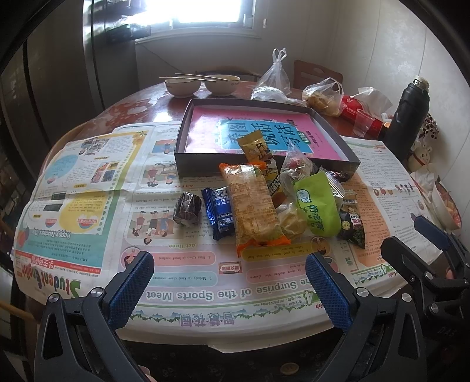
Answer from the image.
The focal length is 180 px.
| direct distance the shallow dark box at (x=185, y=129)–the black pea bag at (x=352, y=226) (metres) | 0.30 |
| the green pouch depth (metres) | 0.16 |
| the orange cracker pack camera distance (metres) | 0.16 |
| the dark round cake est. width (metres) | 0.03 |
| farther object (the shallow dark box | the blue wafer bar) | shallow dark box |
